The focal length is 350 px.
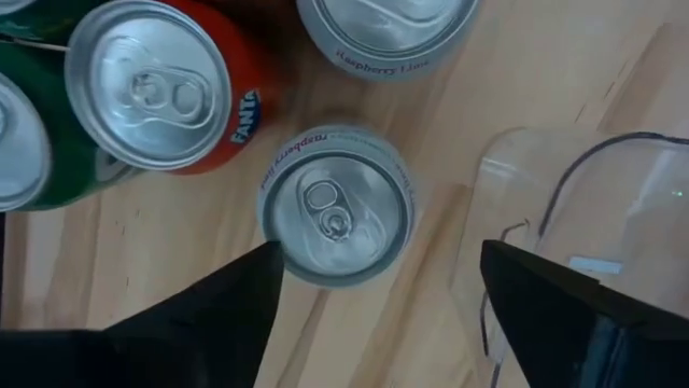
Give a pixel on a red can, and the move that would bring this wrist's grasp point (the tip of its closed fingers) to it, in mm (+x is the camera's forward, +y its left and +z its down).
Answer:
(162, 87), offset (4, 71, -55)

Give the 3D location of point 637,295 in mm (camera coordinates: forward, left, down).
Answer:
(276, -233, 79)

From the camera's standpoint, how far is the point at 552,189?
0.250 metres

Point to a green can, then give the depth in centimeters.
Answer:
(26, 140), 12.0 centimeters

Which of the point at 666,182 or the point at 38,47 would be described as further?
the point at 666,182

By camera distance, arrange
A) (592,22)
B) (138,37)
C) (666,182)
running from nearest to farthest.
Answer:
(138,37)
(592,22)
(666,182)

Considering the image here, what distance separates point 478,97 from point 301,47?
120 millimetres

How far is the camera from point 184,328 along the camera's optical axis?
5.8 centimetres

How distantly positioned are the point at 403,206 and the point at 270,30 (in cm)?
15.8

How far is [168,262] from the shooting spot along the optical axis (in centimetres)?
26.8

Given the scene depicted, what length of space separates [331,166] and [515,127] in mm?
170

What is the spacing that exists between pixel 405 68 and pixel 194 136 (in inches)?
2.93

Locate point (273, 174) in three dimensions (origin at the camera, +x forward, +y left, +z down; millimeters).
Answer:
(124, 26, -8)

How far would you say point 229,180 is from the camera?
0.813 ft

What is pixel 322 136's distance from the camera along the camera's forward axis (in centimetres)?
12.3

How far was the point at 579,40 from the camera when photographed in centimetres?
22.0

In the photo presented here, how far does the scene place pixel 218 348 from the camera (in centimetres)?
6.6

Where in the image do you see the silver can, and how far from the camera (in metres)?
[338, 205], 0.125 metres

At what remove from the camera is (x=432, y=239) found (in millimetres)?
262

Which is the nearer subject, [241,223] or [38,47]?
[38,47]
